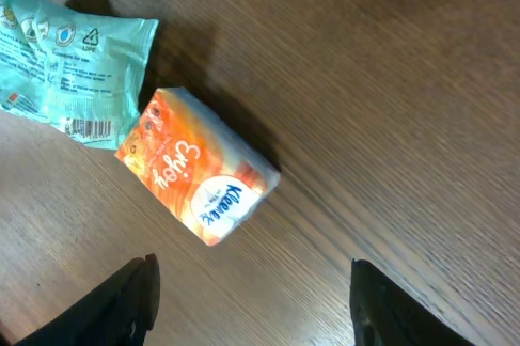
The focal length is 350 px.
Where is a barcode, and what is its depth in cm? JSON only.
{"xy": [93, 128], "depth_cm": 18.3}
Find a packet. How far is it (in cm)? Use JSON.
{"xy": [58, 58], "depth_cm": 17.3}
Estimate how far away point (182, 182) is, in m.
0.176
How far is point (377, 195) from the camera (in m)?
0.171
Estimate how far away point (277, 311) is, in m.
0.209
